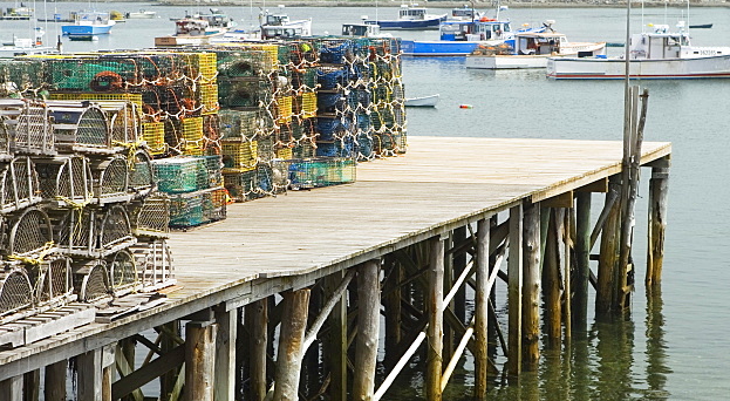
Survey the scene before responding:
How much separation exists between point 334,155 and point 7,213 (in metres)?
11.9

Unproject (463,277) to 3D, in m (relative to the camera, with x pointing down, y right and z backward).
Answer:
(1.03, 1.32, -20.83)

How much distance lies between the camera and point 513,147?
92.0ft

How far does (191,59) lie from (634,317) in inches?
410

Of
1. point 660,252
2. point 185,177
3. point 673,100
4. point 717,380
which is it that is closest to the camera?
point 185,177

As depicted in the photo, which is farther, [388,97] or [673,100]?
[673,100]

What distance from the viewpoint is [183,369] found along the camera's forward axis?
16961mm

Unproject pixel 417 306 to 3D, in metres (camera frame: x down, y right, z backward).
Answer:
(1.74, 0.87, -25.45)

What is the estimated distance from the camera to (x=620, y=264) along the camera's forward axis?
26200mm

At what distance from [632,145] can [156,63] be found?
32.3 feet

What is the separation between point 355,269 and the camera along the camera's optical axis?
56.4ft

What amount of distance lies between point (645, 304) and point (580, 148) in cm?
309

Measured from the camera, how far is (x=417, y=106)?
69.8 m

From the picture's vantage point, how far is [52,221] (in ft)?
41.8

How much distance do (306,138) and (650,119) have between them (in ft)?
151

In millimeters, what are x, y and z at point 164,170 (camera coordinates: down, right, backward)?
(-344, -2313, -17721)

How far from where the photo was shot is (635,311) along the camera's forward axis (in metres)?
26.6

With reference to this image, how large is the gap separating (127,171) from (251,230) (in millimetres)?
4126

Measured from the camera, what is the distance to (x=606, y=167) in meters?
24.7

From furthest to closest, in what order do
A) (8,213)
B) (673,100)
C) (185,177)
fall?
(673,100), (185,177), (8,213)

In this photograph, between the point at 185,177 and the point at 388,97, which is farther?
the point at 388,97

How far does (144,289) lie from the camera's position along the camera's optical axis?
42.9 feet

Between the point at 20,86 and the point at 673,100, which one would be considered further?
the point at 673,100
